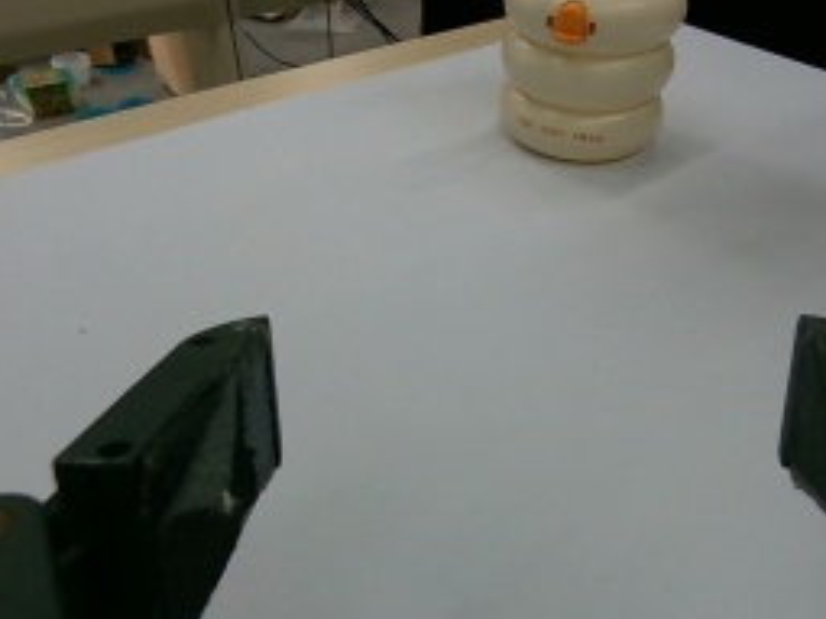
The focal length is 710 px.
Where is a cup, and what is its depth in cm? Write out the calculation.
Pixel: (587, 56)
Endpoints: (503, 52), (671, 61)
Size in pixels = √((671 - 503)² + (61 - 52)²) = 168 px
Actual size ≈ 9.7 cm
Distance = focal length · actual size / size in pixels = 710 · 9.7 / 168 = 41.0 cm
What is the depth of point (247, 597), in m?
0.21
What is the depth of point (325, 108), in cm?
48.2
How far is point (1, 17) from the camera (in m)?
1.43
